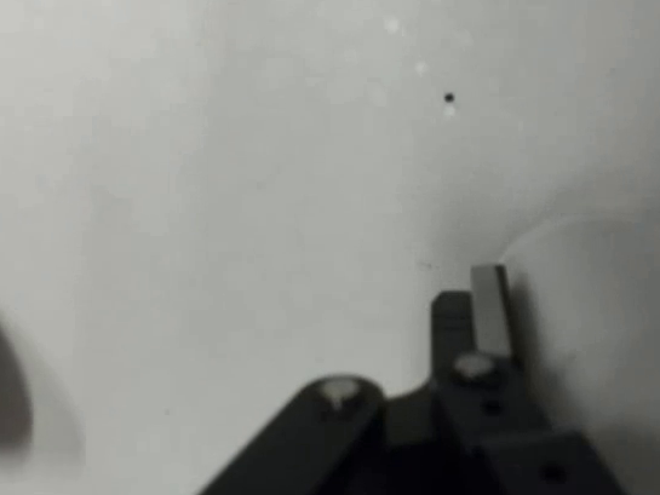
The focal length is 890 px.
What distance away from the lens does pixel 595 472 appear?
95mm

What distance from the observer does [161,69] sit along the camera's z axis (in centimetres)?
21.9

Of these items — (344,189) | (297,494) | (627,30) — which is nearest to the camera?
(297,494)

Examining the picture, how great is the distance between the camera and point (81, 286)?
0.775ft

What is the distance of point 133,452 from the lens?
0.244m

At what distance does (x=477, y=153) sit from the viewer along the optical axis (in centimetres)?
20.4

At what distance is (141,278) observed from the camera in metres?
0.232

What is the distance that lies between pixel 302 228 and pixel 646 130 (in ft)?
0.278

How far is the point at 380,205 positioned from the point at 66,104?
8.1cm

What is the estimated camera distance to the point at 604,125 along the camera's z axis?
0.196 meters

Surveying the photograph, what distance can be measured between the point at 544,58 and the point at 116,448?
5.89 inches

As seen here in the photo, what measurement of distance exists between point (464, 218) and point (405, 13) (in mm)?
49

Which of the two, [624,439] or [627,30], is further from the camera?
[627,30]

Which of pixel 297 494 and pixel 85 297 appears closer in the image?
pixel 297 494

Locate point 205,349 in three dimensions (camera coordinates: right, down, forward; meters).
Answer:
(-0.031, 0.026, 0.232)

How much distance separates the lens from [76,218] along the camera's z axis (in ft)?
0.763

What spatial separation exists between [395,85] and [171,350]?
0.089 metres

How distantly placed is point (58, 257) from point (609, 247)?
0.474 ft

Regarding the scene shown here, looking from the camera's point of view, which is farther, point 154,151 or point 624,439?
point 154,151

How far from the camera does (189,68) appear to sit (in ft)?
0.712

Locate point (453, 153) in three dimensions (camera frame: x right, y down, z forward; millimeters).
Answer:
(29, -22, 206)

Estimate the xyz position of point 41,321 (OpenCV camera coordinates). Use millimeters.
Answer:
(-73, 19, 241)

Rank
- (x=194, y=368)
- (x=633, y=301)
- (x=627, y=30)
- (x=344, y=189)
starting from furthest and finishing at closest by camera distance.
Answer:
(x=194, y=368) > (x=344, y=189) > (x=627, y=30) > (x=633, y=301)
